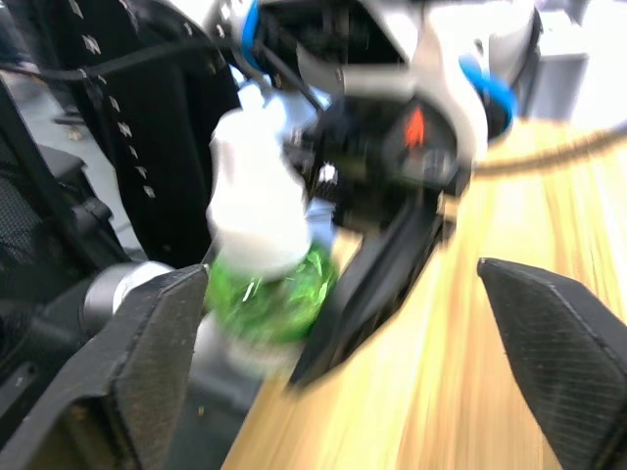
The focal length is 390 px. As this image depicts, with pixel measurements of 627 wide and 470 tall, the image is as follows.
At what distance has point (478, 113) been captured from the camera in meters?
0.133

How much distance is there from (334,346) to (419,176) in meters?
0.066

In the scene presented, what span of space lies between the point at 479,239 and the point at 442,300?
97 millimetres

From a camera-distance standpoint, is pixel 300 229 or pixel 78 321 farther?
pixel 78 321

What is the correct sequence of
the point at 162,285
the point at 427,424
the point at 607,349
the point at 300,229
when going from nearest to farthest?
the point at 607,349 < the point at 162,285 < the point at 300,229 < the point at 427,424

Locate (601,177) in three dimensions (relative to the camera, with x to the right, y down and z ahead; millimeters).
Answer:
(338, -65, 441)

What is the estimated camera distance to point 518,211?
415 millimetres

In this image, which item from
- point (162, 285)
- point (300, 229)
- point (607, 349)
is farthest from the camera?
point (300, 229)

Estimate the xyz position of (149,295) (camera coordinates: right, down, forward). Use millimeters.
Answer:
(-33, 13, 77)

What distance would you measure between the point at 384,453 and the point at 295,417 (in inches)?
2.58

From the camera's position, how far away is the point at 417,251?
12.7 centimetres

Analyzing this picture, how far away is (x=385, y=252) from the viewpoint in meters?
0.119

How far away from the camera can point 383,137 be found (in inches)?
5.17

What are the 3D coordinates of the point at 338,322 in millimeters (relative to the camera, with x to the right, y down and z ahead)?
(7, 25, 107)

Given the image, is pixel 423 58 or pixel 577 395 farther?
pixel 423 58

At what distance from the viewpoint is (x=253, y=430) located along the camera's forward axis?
0.885 ft

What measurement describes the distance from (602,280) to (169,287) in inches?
14.87

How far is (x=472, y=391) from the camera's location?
10.48 inches

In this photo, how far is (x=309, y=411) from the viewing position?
274 millimetres

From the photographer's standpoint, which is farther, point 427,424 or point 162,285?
point 427,424

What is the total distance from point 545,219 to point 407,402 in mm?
261

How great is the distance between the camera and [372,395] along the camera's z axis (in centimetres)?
27.6

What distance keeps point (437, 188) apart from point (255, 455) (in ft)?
0.730
